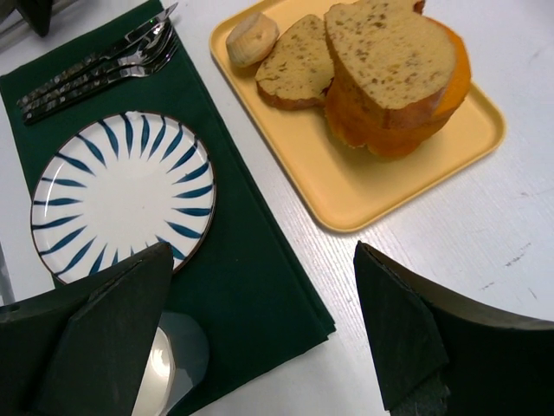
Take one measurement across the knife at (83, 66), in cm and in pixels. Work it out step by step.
Real size ≈ 21.9 cm
Edges: (18, 105), (168, 16)
Size in pixels = √((168 − 18)² + (105 − 16)²) = 174 px
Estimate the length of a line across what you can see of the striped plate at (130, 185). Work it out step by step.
Real size ≈ 20.0 cm
Edges: (32, 205), (214, 183)
Size in pixels = √((214 − 32)² + (205 − 183)²) = 183 px
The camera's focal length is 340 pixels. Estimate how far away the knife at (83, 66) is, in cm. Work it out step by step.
Depth = focal length × real size / size in pixels = 340 × 21.9 / 174 = 42.8 cm
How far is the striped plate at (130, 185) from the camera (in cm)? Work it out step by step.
Depth = focal length × real size / size in pixels = 340 × 20.0 / 183 = 37.2 cm
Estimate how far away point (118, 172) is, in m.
0.374
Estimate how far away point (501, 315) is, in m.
0.075
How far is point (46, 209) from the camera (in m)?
0.365
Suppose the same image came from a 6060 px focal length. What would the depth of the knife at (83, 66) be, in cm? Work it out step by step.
Depth = focal length × real size / size in pixels = 6060 × 21.9 / 174 = 762.7 cm
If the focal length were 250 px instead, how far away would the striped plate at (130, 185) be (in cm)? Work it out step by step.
Depth = focal length × real size / size in pixels = 250 × 20.0 / 183 = 27.3 cm
